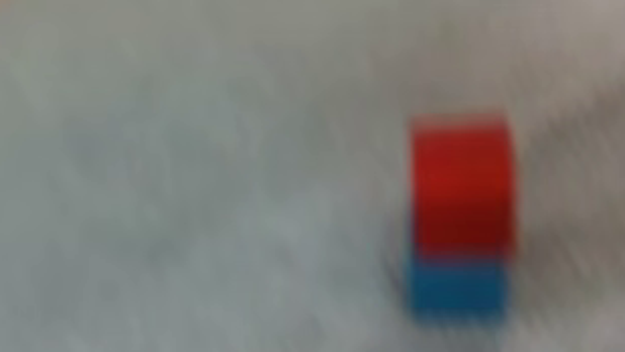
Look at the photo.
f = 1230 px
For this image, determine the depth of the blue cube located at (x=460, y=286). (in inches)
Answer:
Around 20.4 in.
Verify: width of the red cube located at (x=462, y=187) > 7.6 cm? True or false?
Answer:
false
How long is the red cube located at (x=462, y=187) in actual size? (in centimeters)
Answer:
Around 5.8 cm long.
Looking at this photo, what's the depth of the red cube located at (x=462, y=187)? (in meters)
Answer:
Close to 0.488 m.
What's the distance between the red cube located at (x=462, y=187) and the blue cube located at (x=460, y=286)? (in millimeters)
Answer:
Around 49 mm.
